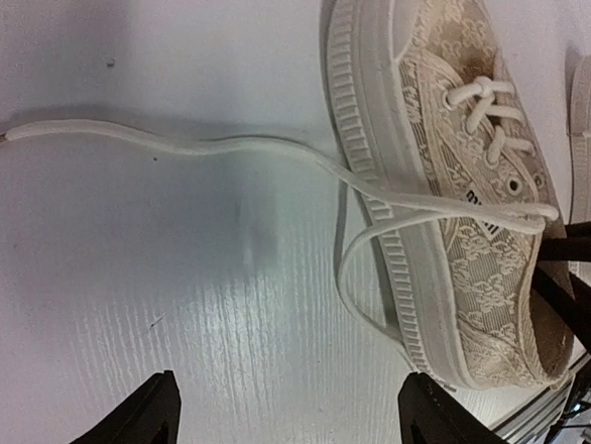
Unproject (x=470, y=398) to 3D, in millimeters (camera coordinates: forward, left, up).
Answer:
(253, -156, -158)

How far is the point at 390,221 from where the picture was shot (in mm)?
153

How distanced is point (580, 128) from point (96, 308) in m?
0.401

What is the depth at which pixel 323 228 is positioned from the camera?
169 mm

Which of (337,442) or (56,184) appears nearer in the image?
(56,184)

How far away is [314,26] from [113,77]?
0.097m

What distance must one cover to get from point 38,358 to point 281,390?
0.425ft

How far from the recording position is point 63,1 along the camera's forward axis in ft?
0.346

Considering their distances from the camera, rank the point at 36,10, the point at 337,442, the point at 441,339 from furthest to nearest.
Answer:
1. the point at 337,442
2. the point at 441,339
3. the point at 36,10

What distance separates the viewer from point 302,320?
0.567 feet

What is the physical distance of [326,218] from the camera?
16.9 centimetres

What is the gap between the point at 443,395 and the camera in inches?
3.00

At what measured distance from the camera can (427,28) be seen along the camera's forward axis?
120mm

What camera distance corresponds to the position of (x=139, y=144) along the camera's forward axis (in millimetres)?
131

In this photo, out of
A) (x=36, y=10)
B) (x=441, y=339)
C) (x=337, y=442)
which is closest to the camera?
(x=36, y=10)

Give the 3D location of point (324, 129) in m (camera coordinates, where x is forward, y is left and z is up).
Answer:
(0.161, -0.014, 0.044)

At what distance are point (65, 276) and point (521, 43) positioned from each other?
0.347 metres

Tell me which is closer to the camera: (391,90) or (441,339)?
(391,90)

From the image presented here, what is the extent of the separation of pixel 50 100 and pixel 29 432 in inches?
6.78

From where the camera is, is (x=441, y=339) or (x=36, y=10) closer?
(x=36, y=10)

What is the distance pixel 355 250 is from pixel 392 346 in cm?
7.3

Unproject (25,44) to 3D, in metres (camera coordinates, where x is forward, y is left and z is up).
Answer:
(0.103, 0.117, 0.076)

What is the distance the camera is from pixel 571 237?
13.8cm
